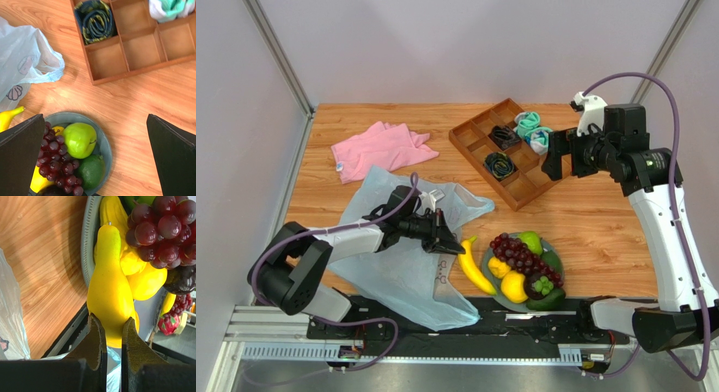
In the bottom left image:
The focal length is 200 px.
The distance of the point at x=137, y=255 from the grapes at x=169, y=230 is about 4.7 cm.
The z-distance from the camera to the grapes at x=169, y=230 is 16.5 cm.
The point at x=171, y=345 and the point at x=64, y=301 sit about 446.6 cm from each other.
Seen from the camera, the point at x=171, y=345 lies further off than the point at x=59, y=245 by about 403.3 cm.
